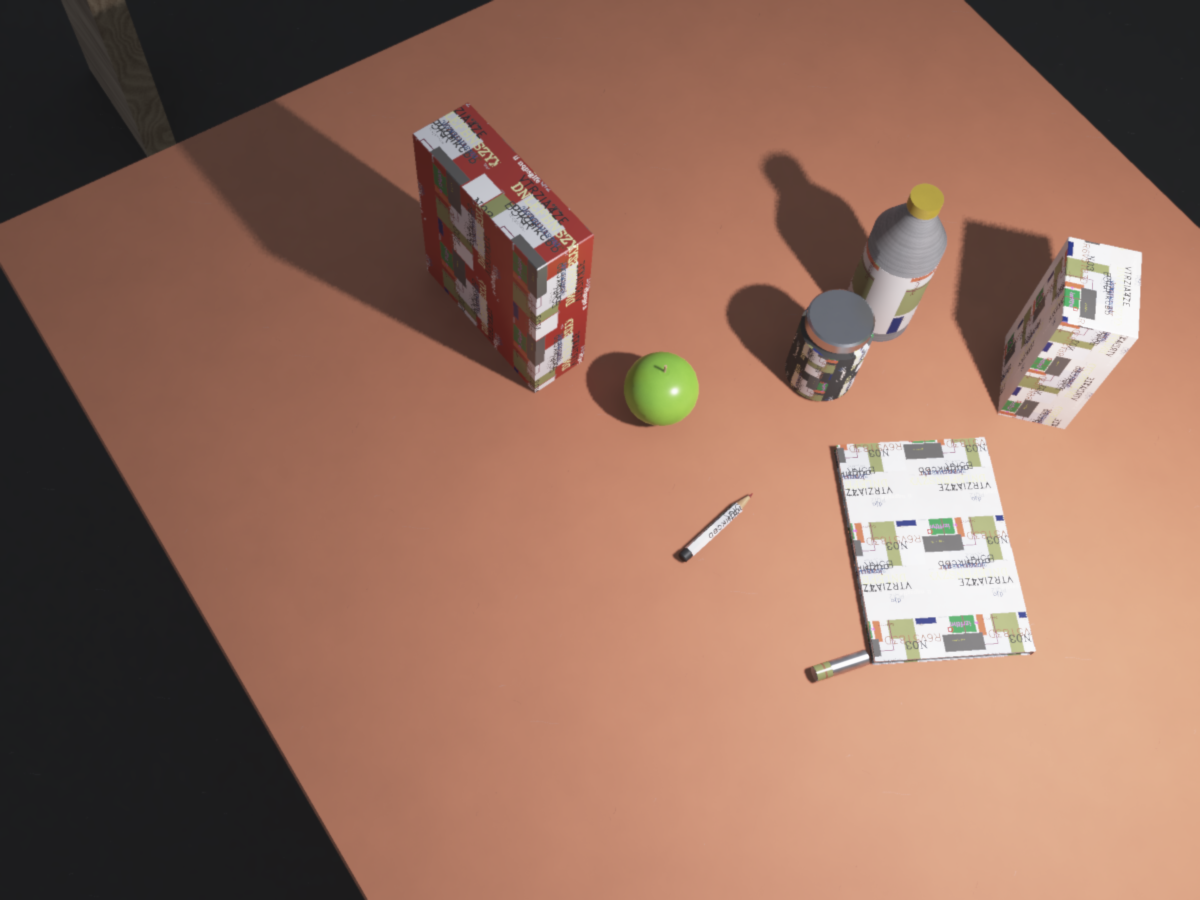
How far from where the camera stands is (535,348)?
1.19 meters

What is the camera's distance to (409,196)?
1.36 metres

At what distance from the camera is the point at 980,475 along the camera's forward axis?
48.73 inches

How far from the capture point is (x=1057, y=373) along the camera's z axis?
119.8cm

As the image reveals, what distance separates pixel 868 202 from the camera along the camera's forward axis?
4.554ft

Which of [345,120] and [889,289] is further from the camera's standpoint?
[345,120]

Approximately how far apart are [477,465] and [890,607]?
39.8 cm

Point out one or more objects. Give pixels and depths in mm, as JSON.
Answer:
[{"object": "jar", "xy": [830, 345], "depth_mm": 1186}, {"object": "box", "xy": [1071, 332], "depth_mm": 1139}]

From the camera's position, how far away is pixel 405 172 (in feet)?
4.50

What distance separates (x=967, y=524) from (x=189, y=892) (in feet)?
3.71

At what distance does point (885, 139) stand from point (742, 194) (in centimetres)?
18.0

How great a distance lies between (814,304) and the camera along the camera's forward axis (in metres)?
1.20

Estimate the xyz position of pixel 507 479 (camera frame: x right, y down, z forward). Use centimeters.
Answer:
(-8.6, 2.7, 122.2)

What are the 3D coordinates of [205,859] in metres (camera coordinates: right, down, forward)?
(-0.521, 0.541, 1.735)

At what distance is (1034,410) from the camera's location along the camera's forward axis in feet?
4.13

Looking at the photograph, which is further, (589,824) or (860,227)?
(860,227)

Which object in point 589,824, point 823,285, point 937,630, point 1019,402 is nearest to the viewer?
point 589,824

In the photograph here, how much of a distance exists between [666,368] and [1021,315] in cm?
36.1
